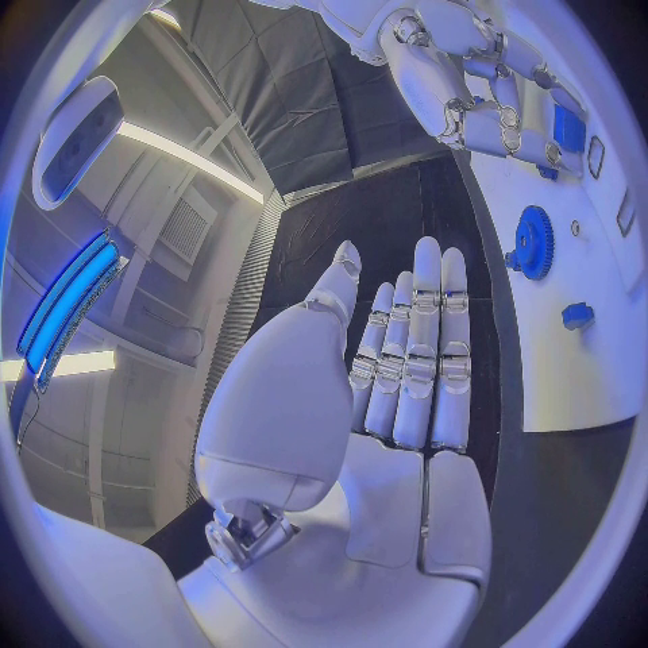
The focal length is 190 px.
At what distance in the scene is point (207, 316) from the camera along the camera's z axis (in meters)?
1.737

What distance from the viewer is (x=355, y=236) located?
3.105 ft

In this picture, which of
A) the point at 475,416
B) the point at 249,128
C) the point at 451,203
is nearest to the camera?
the point at 475,416

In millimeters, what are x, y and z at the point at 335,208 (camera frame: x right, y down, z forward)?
(53, -609, 1118)

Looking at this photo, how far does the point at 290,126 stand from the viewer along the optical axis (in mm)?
911

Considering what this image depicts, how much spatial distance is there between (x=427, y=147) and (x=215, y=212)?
7.390ft

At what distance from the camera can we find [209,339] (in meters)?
1.715

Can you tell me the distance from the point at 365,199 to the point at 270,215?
1.071 meters

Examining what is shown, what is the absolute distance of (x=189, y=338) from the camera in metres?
1.626

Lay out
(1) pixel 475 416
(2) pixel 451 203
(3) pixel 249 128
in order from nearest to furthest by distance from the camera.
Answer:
(1) pixel 475 416, (2) pixel 451 203, (3) pixel 249 128

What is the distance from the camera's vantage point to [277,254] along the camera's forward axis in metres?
1.321

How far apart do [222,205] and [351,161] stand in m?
1.750

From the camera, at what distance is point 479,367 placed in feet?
1.615

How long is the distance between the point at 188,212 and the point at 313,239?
159.8 centimetres

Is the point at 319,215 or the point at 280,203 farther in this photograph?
the point at 280,203

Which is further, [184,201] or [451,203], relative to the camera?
[184,201]

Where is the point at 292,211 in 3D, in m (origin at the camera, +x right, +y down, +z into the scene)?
(-0.292, -0.751, 1.403)

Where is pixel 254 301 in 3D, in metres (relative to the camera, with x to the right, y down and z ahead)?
(-0.571, -0.140, 1.368)

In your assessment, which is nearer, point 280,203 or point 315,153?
point 315,153

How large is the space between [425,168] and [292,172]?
0.922 meters

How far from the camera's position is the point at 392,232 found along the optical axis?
826mm

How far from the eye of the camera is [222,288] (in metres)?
1.849

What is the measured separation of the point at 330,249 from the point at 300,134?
0.671m
